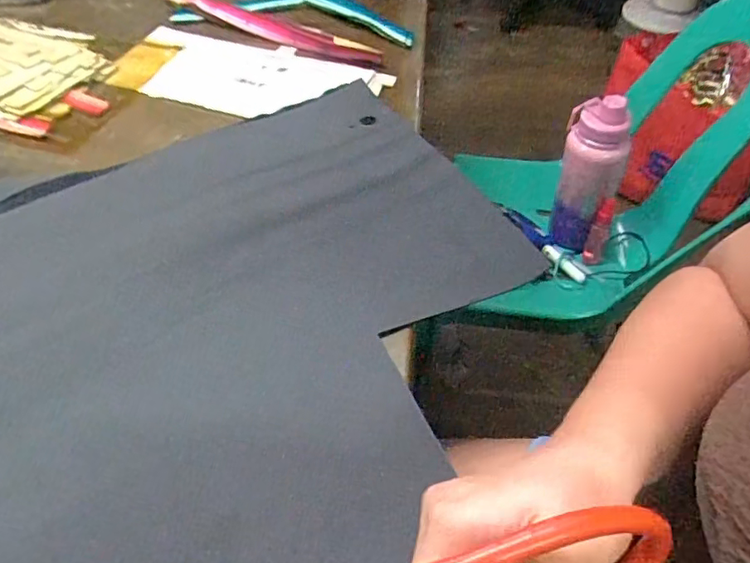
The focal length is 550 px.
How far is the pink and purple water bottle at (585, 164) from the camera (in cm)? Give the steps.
Endpoints: (609, 94), (574, 252)
Real size: about 24.0 cm
Size in the image = sqrt((609 - 574)^2 + (252 - 94)^2) = 162 px
Distance = focal length * real size / size in the image = 550 * 24.0 / 162 = 81.5 cm
